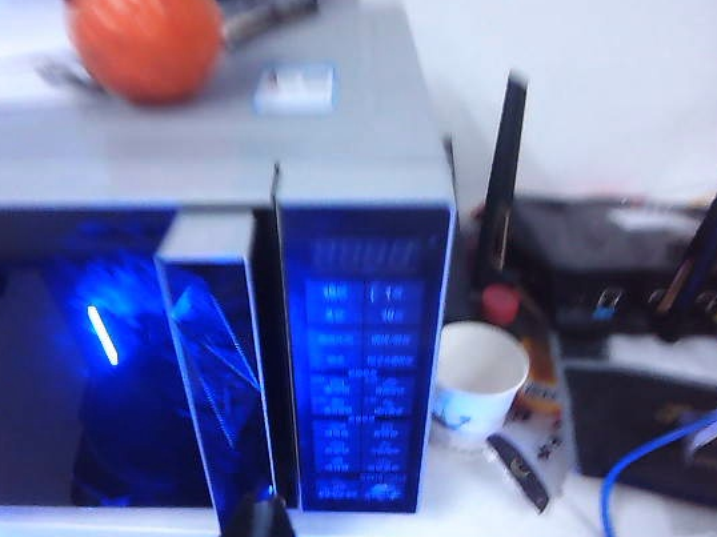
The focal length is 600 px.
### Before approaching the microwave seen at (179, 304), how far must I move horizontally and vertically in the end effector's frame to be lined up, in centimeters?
Left 5 centimeters, down 6 centimeters

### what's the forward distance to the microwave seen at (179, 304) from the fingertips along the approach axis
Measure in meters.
0.14 meters

